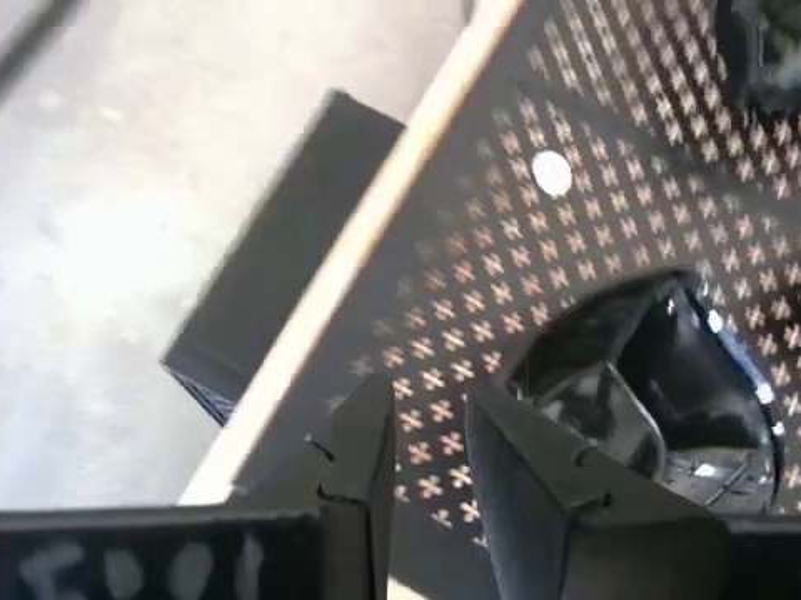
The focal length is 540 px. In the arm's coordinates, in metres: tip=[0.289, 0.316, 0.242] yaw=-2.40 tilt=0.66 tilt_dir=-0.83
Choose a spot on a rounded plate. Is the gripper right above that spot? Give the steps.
Rounded plate: at (651, 392)
Where the gripper would land: (419, 431)
Error right in the image ≈ 0.069 m
Error up in the image ≈ 0.009 m
Image right, in the arm's axes = (cos(yaw), sin(yaw)) = (cos(-2.40), sin(-2.40)) = (-0.737, -0.675)
Image up, in the arm's axes = (-sin(yaw), cos(yaw)) = (0.675, -0.737)
Move = error right * image right + error up * image up = 0.069 * (-0.737, -0.675) + 0.009 * (0.675, -0.737) = (-0.045, -0.053) m
New position = tip + move = (0.289, 0.316) + (-0.045, -0.053) = (0.244, 0.263) m
Length of the move = sqrt((-0.045)^2 + (-0.053)^2) = 0.070 m
Lined up (within 0.02 m)? 0.070 >= 0.02, so no
